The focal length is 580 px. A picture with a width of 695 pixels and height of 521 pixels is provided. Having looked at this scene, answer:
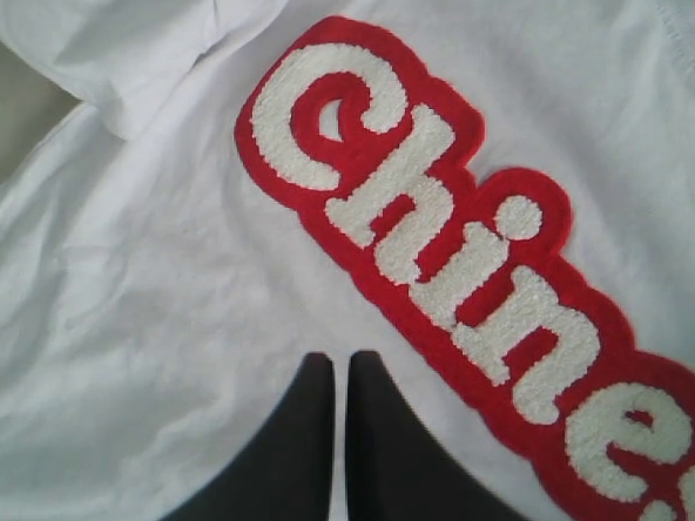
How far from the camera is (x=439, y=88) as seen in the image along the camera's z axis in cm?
24.6

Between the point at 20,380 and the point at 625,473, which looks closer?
the point at 625,473

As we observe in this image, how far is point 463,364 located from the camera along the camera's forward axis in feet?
0.769

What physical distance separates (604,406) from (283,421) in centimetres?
17.2

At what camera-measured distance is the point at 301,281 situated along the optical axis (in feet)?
0.831

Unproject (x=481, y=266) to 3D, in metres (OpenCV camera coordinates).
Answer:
(0.055, 0.003, 0.236)

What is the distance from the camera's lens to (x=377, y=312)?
24.5 centimetres

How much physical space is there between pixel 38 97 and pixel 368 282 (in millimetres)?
204

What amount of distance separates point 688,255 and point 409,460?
18.5cm

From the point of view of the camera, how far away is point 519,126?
237 mm

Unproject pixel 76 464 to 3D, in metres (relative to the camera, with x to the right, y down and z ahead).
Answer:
(-0.125, 0.094, 0.272)

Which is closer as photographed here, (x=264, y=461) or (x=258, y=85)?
(x=264, y=461)

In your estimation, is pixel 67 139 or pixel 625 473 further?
pixel 67 139

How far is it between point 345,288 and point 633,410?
118 millimetres

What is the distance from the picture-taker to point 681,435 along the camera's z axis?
213mm

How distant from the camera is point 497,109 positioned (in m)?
0.240

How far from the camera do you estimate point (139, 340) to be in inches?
10.63

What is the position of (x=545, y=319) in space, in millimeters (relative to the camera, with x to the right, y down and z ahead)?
(77, 23, 229)

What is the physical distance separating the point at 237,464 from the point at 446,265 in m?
0.173

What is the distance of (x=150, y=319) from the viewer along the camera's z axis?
269 mm

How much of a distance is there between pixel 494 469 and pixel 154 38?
23.3 cm

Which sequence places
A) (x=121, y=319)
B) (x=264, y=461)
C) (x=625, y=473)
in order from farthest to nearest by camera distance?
1. (x=121, y=319)
2. (x=625, y=473)
3. (x=264, y=461)

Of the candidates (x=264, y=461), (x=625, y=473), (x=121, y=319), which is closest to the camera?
(x=264, y=461)
